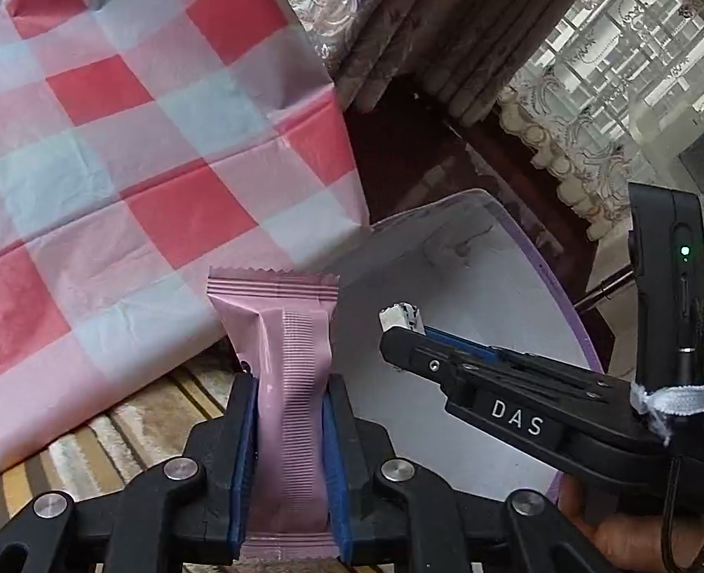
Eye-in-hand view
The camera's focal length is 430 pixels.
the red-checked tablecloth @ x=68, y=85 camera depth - 204 mm
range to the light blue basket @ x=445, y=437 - not in frame
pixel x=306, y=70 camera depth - 264 mm
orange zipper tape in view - false
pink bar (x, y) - x=288, y=387
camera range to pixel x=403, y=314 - 224 mm
